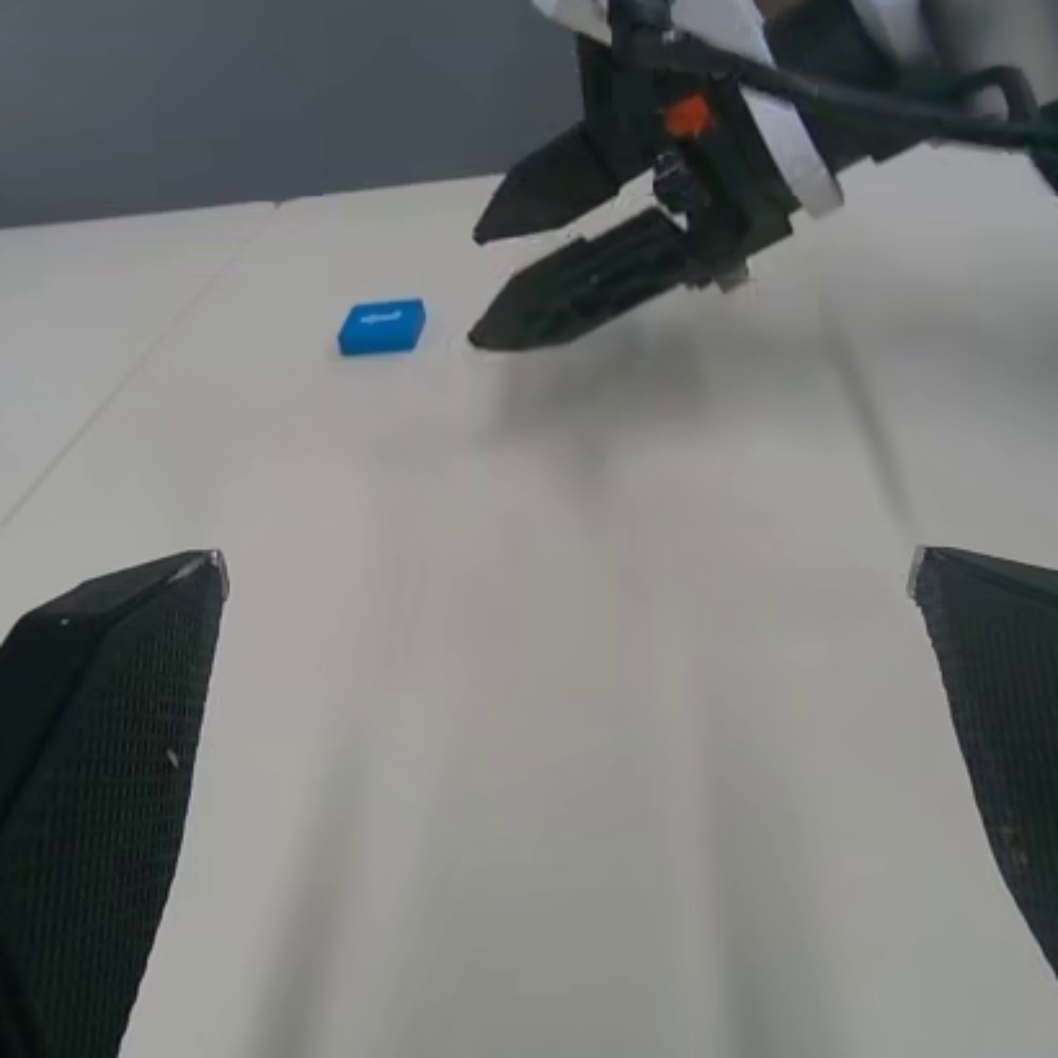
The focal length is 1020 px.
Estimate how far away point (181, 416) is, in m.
0.427
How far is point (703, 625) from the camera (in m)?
0.271
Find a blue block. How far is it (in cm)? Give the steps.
Position in the image: (375, 329)
Opposite edges: (341, 329), (423, 325)
Size in pixels = √((423 - 341)² + (329 - 325)²) = 82 px
Physical size ≈ 3.7 cm
Depth = focal length × physical size / size in pixels = 1020 × 3.7 / 82 = 46.0 cm
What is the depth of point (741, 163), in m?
0.284
